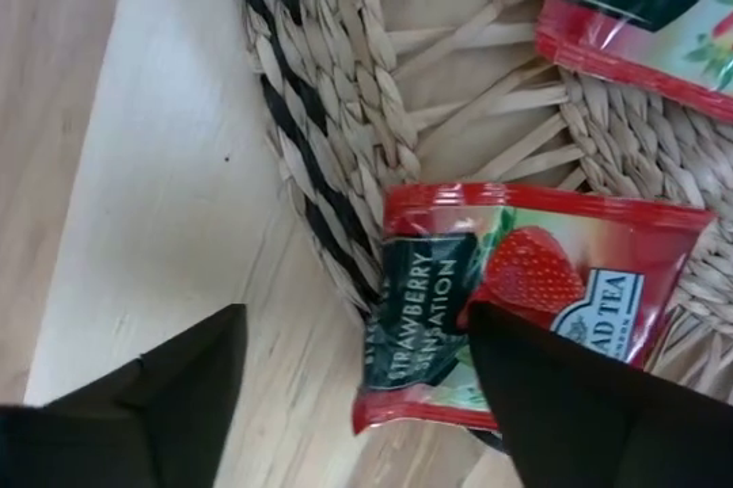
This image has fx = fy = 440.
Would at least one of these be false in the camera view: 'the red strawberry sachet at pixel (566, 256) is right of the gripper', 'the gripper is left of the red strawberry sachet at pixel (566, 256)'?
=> No
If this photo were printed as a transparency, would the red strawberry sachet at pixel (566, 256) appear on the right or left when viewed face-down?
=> Left
